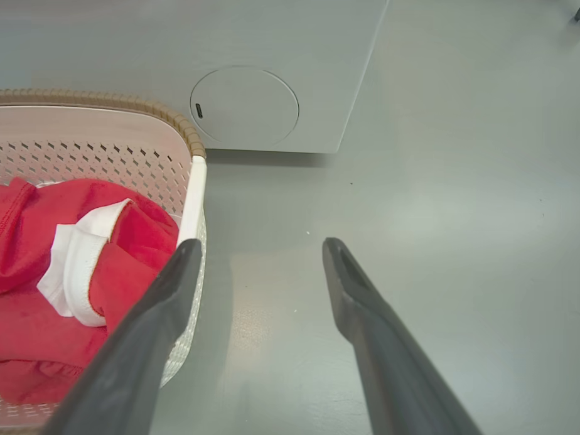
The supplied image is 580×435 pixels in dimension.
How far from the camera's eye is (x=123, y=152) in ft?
0.891

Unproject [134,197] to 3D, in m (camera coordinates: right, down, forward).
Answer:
(-0.154, -0.020, 0.301)

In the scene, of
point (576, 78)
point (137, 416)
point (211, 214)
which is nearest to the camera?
point (137, 416)

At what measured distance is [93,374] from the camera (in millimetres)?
57

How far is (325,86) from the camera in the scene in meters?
0.314

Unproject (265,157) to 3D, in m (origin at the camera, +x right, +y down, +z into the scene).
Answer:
(-0.034, -0.080, 0.418)

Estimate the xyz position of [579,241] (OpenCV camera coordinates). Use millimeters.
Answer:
(355, 29, 386)

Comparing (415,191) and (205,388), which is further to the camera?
(415,191)

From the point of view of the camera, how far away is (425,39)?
1.970ft

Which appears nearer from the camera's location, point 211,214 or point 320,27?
point 320,27

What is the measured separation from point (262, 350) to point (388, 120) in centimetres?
36.9

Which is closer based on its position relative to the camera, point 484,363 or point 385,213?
point 484,363

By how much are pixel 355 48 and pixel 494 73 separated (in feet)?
1.366

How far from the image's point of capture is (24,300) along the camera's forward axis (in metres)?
0.234

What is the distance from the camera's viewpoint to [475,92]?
0.527 metres

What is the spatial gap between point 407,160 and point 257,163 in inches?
8.01

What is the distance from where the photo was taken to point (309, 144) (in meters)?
0.380

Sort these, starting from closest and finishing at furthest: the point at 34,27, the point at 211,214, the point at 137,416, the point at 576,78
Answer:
the point at 137,416, the point at 34,27, the point at 211,214, the point at 576,78

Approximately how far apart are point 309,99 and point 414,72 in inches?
12.21

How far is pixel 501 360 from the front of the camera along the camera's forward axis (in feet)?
0.987

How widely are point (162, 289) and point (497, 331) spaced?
1.165 feet

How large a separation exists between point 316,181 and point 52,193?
0.289 meters

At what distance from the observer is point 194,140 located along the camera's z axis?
0.222 meters
